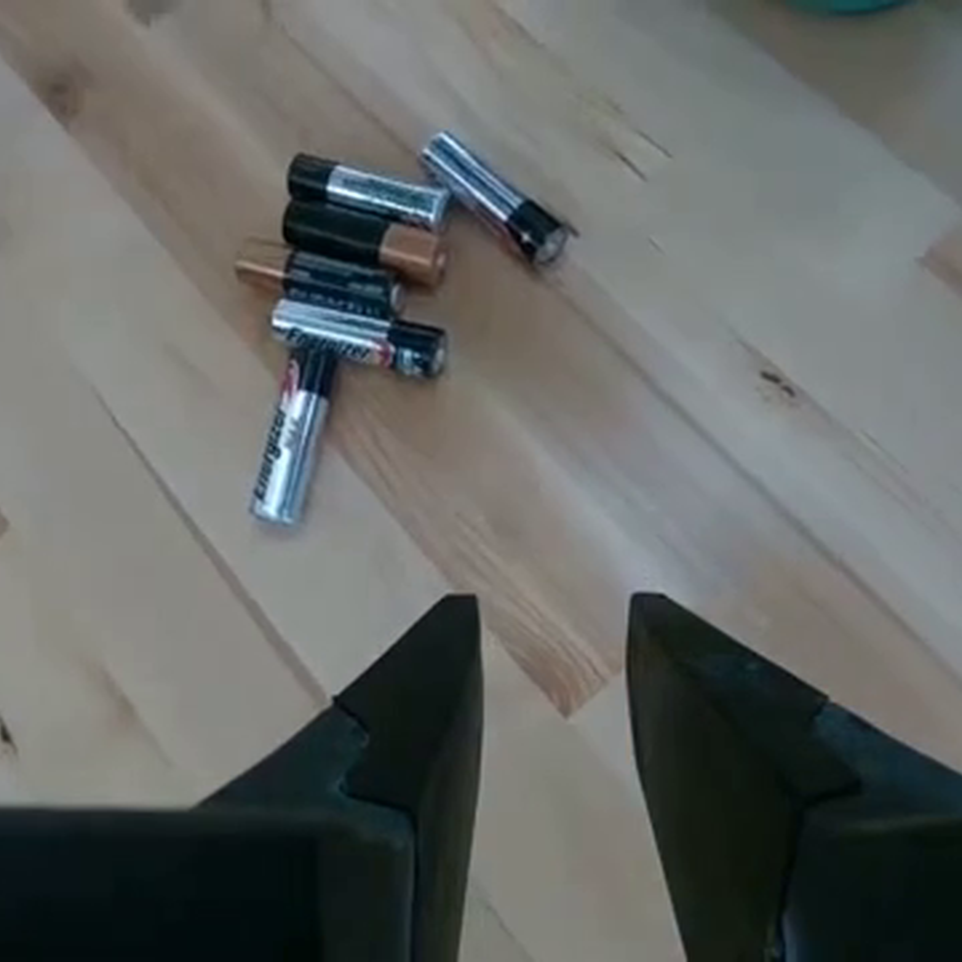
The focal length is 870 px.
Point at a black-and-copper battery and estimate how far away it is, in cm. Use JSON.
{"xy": [327, 228], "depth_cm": 24.9}
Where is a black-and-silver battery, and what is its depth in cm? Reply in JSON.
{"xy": [503, 209], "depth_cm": 24.4}
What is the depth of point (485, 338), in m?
0.248
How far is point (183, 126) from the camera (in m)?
0.282
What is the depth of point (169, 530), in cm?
24.6
